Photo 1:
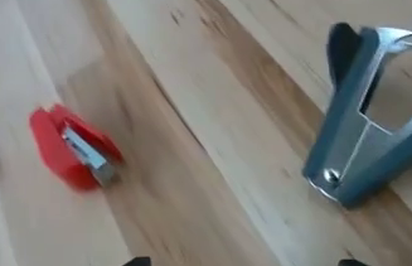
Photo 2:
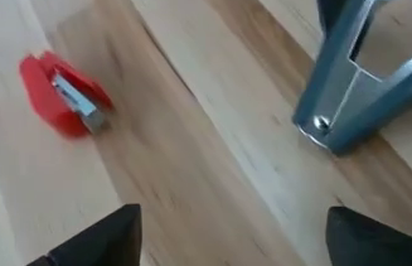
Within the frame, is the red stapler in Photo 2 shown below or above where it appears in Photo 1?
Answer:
above
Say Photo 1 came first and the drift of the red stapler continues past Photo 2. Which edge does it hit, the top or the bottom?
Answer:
the top
